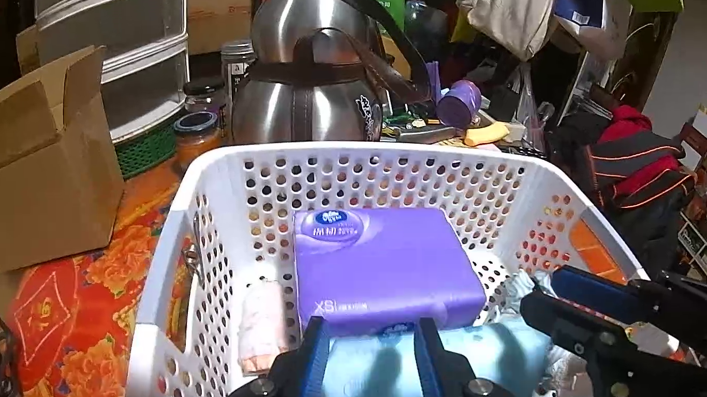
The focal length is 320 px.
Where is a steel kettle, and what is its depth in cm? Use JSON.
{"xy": [320, 76], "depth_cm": 25.2}
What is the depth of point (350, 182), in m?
0.240
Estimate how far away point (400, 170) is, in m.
0.241
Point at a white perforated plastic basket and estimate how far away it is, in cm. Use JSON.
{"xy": [515, 212], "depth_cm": 29.0}
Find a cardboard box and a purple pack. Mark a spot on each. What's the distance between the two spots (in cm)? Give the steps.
Cardboard box: at (219, 6), depth: about 53.4 cm
Purple pack: at (371, 270), depth: about 19.7 cm
Offset in the image plane: about 68.2 cm
Depth offset = 53.4 - 19.7 = 33.7 cm
Total distance = sqrt(offset in the image plane^2 + depth offset^2) = sqrt(68.2^2 + 33.7^2) = 76.1 cm
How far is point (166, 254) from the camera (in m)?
0.128
